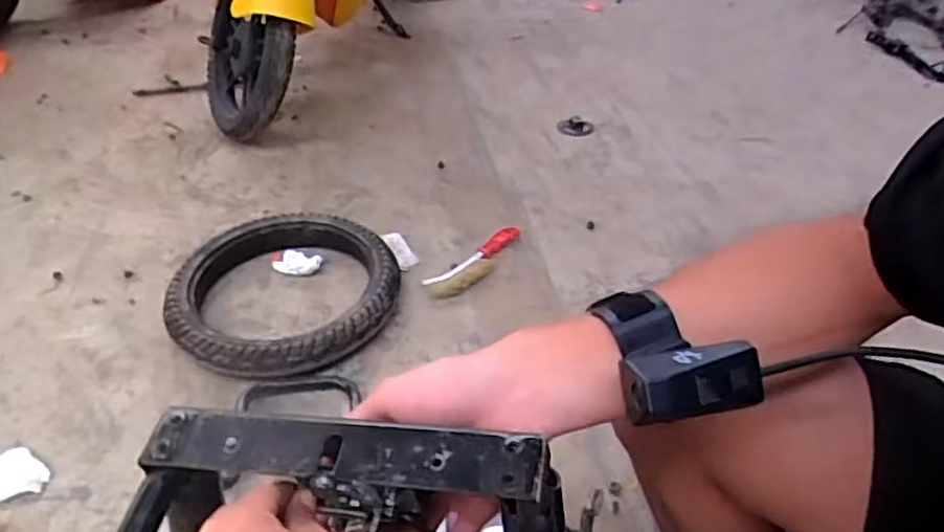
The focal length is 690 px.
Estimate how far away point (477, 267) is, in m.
1.198
